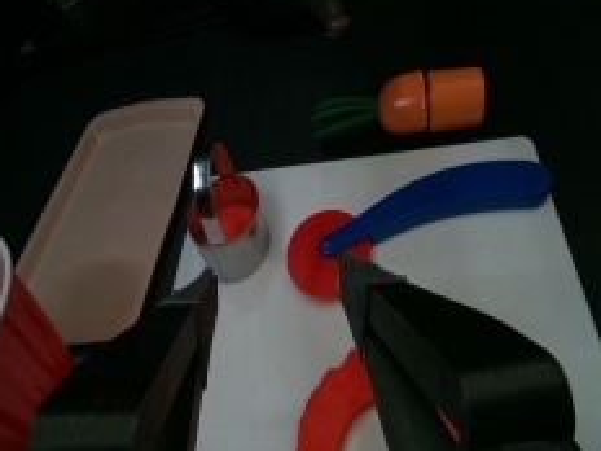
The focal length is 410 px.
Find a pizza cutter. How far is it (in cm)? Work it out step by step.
Pixel: (314, 247)
Edges: (291, 271), (533, 160)
Apparent size = √((533 − 291)² + (271 − 160)²) = 266 px
True size ≈ 17.7 cm
Depth = focal length × true size ÷ apparent size = 410 × 17.7 ÷ 266 = 27.3 cm
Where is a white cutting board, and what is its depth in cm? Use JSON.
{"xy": [273, 348], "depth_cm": 27.0}
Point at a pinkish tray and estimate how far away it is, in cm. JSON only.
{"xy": [91, 257], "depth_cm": 36.2}
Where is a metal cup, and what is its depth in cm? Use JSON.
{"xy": [229, 229], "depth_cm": 28.4}
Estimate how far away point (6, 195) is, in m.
0.455
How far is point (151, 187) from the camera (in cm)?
38.7
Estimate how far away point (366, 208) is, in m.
0.306
